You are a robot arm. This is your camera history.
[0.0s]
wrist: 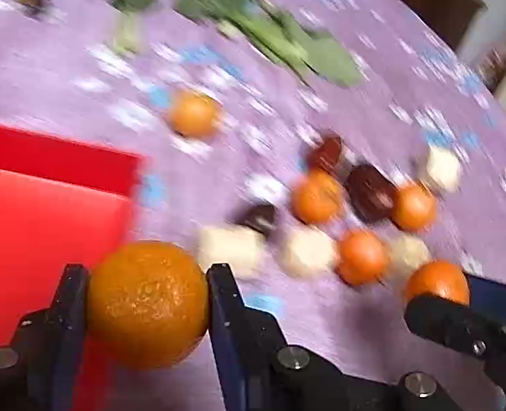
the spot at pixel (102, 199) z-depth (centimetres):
22.7
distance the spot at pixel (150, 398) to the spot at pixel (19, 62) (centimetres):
26.2
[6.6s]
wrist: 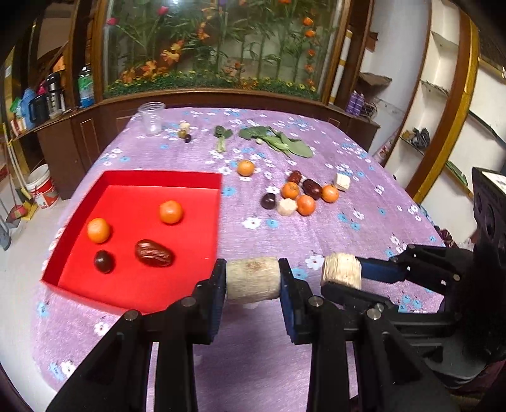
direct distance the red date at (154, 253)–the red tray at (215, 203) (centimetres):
13.7
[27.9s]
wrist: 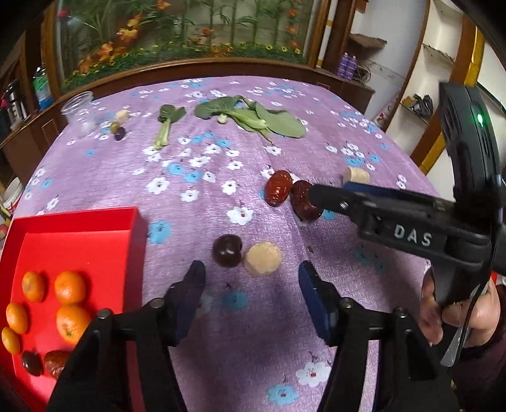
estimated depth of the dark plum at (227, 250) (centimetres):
15.4
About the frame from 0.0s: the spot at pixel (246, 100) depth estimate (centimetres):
33.7
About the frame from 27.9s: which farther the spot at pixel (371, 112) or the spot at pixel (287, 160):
spot at pixel (371, 112)
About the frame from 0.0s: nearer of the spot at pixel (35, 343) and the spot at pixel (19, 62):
spot at pixel (35, 343)
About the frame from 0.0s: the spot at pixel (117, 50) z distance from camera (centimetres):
32.4
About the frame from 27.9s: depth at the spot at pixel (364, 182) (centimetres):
22.5
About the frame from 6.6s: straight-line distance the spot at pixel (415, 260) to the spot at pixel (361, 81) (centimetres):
187.2
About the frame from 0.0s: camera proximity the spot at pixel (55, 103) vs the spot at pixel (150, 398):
spot at pixel (150, 398)
